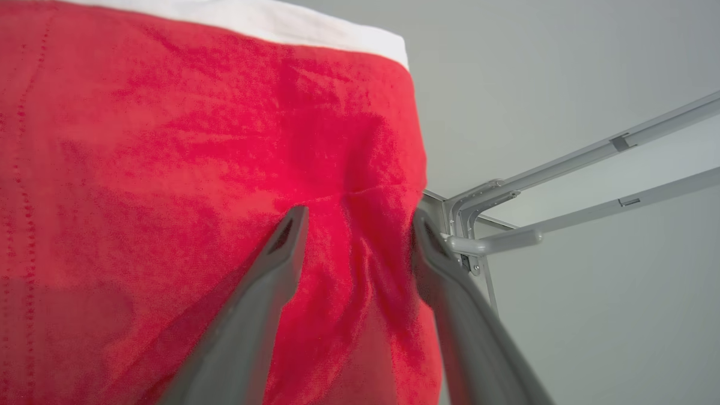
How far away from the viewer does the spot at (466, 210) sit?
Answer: 802 mm
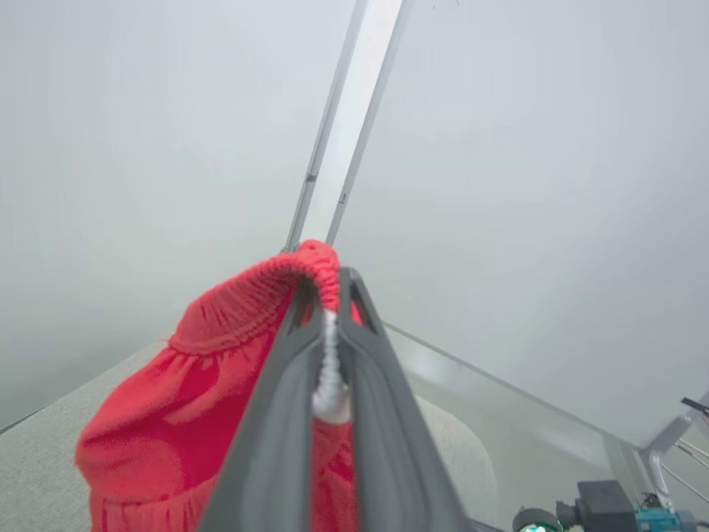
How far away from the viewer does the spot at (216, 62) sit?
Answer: 627 mm
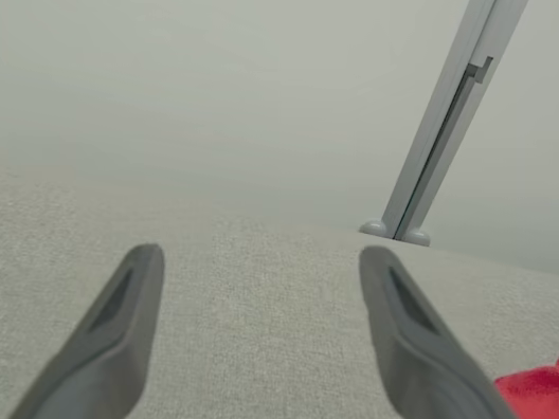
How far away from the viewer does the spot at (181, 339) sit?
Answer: 285 mm
